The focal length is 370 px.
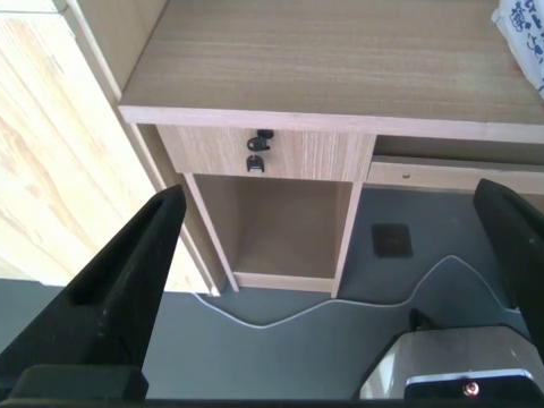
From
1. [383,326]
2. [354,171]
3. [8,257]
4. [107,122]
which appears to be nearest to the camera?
[107,122]

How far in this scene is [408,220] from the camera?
1128 mm

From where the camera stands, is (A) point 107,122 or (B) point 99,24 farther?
(A) point 107,122

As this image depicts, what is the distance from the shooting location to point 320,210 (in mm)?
1029

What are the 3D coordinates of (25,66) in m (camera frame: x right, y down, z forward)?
(-0.264, -0.148, 0.412)

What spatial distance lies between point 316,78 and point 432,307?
77.4 cm

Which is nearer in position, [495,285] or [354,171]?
[354,171]

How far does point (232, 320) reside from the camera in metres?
0.987

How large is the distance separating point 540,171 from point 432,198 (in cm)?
71.1

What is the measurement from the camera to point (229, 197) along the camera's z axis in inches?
33.11

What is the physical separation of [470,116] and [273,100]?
9.05 inches

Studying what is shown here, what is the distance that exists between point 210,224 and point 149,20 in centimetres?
35.7

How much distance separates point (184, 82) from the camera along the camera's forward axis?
1.518 feet

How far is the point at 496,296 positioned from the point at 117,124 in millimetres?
1026

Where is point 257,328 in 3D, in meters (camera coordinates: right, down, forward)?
(-0.037, 0.326, 0.972)

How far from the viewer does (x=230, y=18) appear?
0.538 m

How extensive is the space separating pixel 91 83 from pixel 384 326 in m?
0.861

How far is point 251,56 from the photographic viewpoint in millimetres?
489

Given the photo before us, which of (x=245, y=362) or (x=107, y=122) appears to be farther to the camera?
(x=245, y=362)

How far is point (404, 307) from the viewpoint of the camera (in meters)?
0.979

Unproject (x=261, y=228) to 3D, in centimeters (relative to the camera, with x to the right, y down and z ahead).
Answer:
(-2.8, 6.6, 100.3)

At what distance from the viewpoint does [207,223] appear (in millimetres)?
717

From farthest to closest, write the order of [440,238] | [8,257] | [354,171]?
[440,238] > [8,257] > [354,171]
